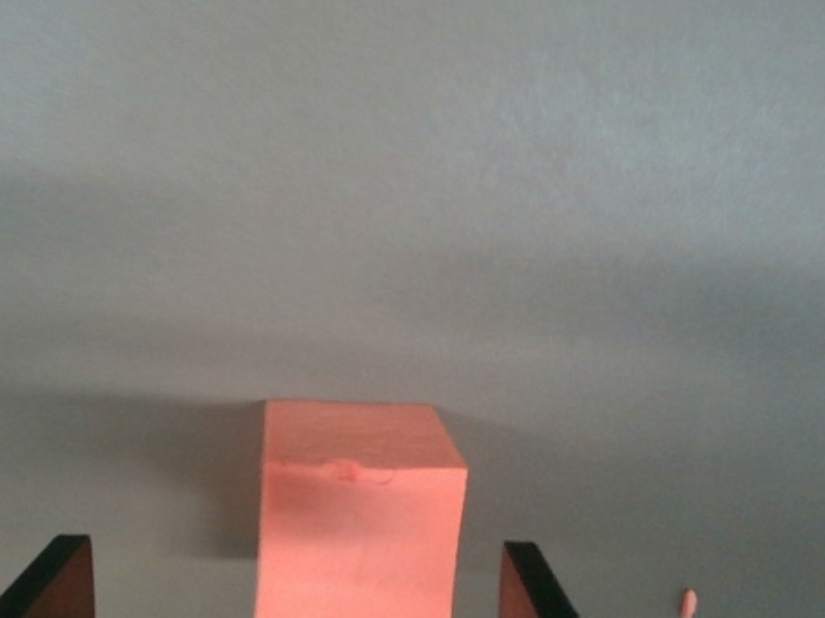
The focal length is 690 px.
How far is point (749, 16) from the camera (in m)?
0.238
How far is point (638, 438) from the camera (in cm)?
26.8
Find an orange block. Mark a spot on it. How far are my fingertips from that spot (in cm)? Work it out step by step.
Where the fingertips would meet: pixel (297, 580), depth ≈ 16.4 cm
Orange block: pixel (365, 479), depth ≈ 20.4 cm
Ahead = object depth - fingertip depth = 20.4 - 16.4 = 4.0 cm
Right of the fingertips ≈ 1.7 cm
Down from the fingertips ≈ -1.5 cm
Distance = √(ahead² + right² + down²) = √(4.0² + 1.7² + (-1.5)²) = 4.6 cm
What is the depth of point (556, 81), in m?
0.239
